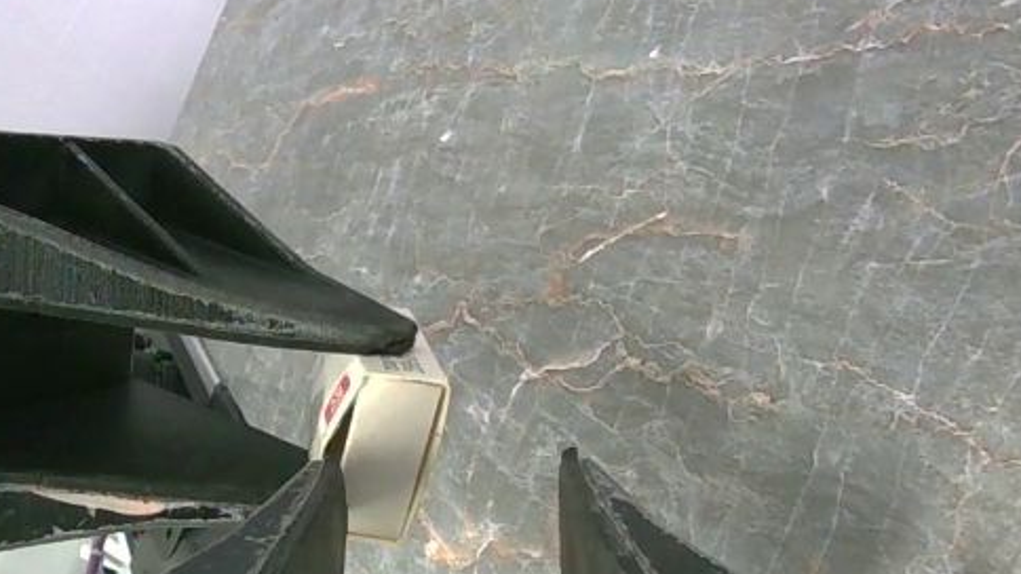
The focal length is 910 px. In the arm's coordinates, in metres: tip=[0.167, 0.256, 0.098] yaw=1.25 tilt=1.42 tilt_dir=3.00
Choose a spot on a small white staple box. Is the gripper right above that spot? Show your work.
Small white staple box: at (387, 393)
Going straight down, the gripper lands at: (763, 564)
Gap right in the image ≈ -0.003 m
Gap up in the image ≈ 0.013 m
Image right, in the arm's axes = (cos(yaw), sin(yaw)) = (cos(1.25), sin(1.25)) = (0.315, 0.949)
Image up, in the arm's axes = (-sin(yaw), cos(yaw)) = (-0.949, 0.315)
Move = gap right × image right + gap up × image up = -0.003 × (0.315, 0.949) + 0.013 × (-0.949, 0.315) = (-0.013, 0.001) m
Goal = tip + move = (0.167, 0.256) + (-0.013, 0.001) = (0.154, 0.257) m
Distance to move = √((-0.013)² + 0.001²) = 0.013 m
Lined up (within 0.02 m)? 0.013 < 0.02, so yes
